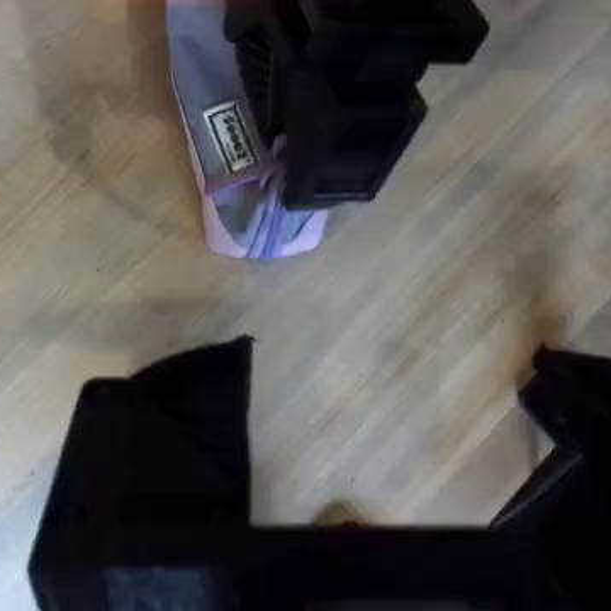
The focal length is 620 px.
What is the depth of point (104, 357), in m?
0.36
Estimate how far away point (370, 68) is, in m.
0.22
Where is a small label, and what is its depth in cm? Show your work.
Location: (223, 117)
Opposite edges: (219, 106), (244, 169)
Apparent size = √((244 - 219)² + (169 - 106)²) = 68 px
Actual size ≈ 3.6 cm
Distance = focal length · actual size / apparent size = 620 · 3.6 / 68 = 32.8 cm
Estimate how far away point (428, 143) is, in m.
0.40
